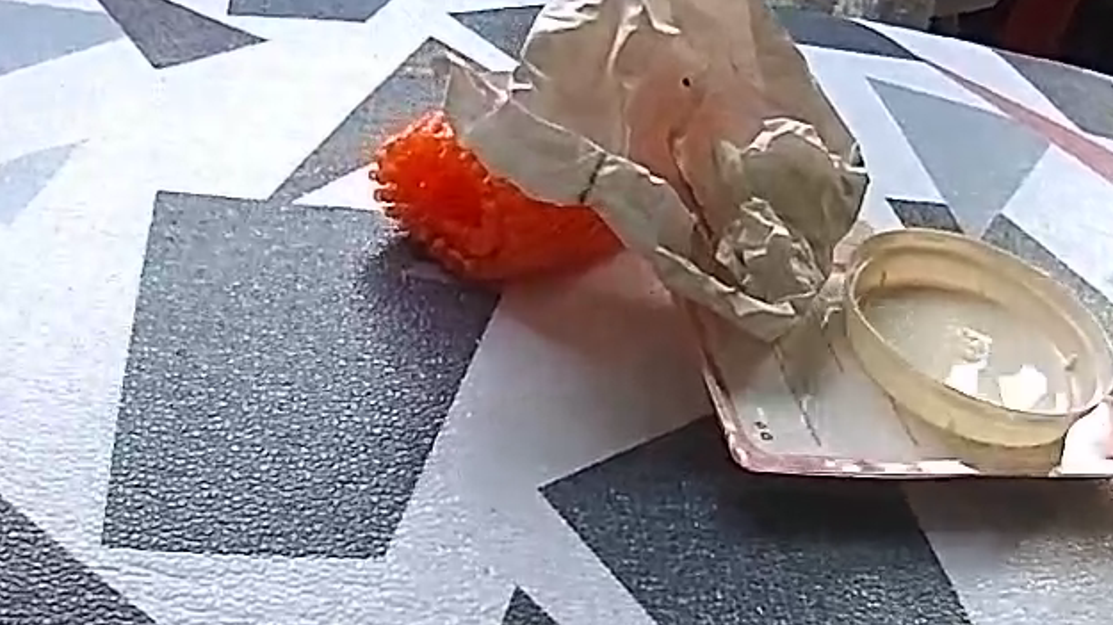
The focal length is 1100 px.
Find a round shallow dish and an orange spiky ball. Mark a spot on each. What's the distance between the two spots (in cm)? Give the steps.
Round shallow dish: pixel (976, 339), depth: about 32.3 cm
Orange spiky ball: pixel (442, 193), depth: about 31.3 cm
Difference in the image plane: about 17.0 cm
Depth difference = 32.3 - 31.3 = 1.0 cm
Distance = sqrt(difference in the image plane^2 + depth difference^2) = sqrt(17.0^2 + 1.0^2) = 17.0 cm
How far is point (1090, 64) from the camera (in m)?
1.320
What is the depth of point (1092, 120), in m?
0.565
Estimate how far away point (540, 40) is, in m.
0.275
